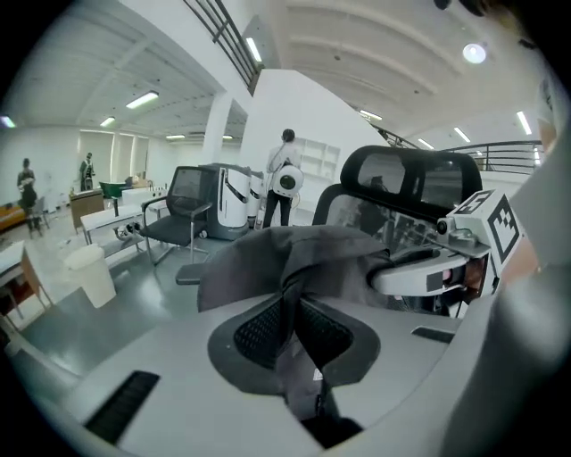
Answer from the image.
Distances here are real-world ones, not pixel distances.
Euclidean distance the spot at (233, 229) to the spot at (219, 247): 30.8cm
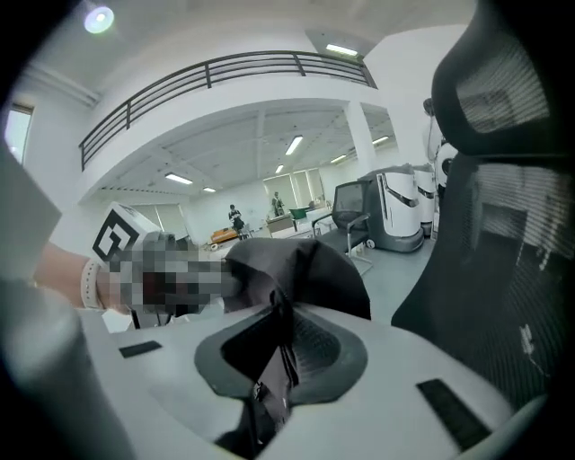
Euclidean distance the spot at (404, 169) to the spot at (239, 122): 262.3cm
